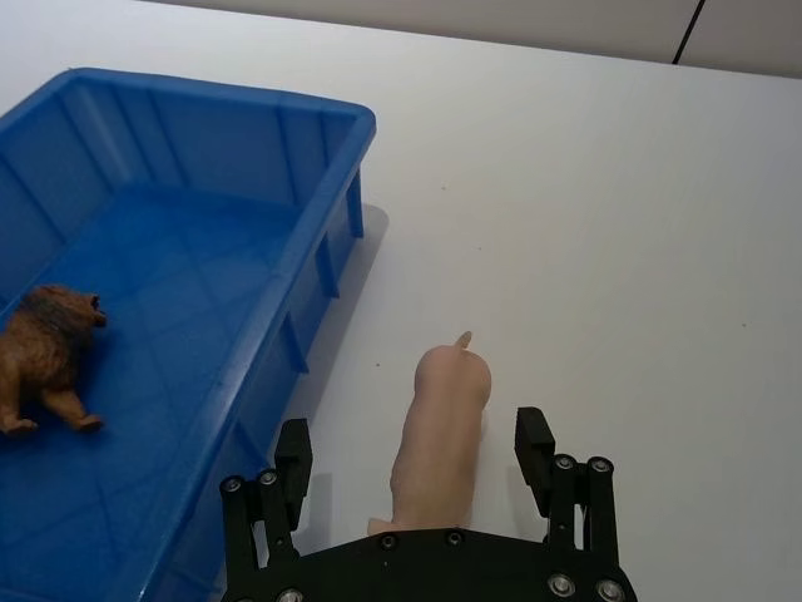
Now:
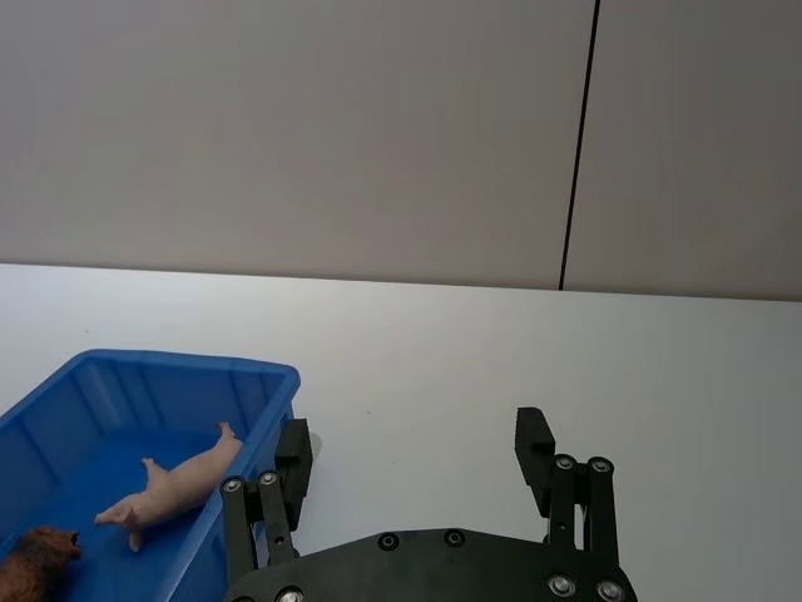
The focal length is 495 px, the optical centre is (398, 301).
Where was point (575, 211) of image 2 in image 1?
out of view
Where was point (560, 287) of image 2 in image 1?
[676, 60]
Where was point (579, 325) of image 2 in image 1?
[701, 109]
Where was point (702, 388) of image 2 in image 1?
out of view
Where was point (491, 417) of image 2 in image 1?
[596, 206]
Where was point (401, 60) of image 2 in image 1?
out of view
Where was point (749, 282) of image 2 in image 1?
out of view
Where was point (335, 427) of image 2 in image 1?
[402, 202]
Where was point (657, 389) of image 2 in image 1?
[800, 192]
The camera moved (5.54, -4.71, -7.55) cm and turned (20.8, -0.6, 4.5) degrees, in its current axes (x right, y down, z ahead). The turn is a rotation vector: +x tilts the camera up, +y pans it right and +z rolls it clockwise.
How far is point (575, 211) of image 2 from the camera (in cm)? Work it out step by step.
Same point in image 1: out of view, so can't triangulate
Depth ≈ 50.6 cm
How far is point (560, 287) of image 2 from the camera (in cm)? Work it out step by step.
Same point in image 1: (676, 60)
Lens distortion: small
With the camera's turn undone = (676, 60) rotated by (-20.8, 0.6, -4.5) degrees = (642, 237)
Shift in x = 642 - 560 = 82 px
Pixels from centre = 642 - 398 = 244 px
Depth = (focal length × move right - pixels from centre × move ahead) / shift = (495 × 5.54 - 244 × (-7.55)) / 82 = (2742.3 - (-1842.2)) / 82 = 4584.5 / 82 = 55.9 cm
